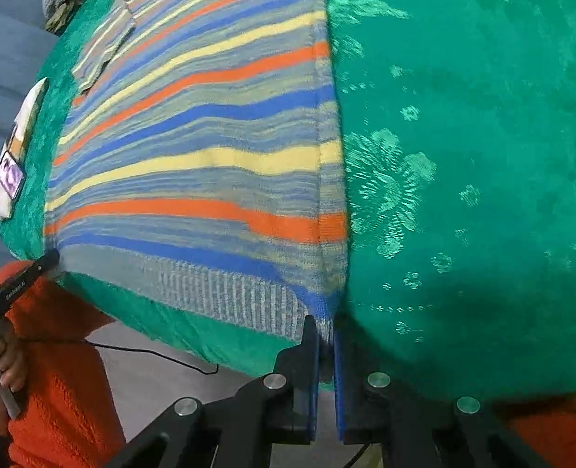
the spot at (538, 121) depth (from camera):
8.2 cm
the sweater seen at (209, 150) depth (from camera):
14.4 cm
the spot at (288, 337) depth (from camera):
12.0 cm
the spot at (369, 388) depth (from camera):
6.9 cm
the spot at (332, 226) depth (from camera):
11.0 cm
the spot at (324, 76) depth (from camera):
11.6 cm
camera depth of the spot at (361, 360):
8.3 cm
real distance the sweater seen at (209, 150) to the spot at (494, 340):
16.1 cm
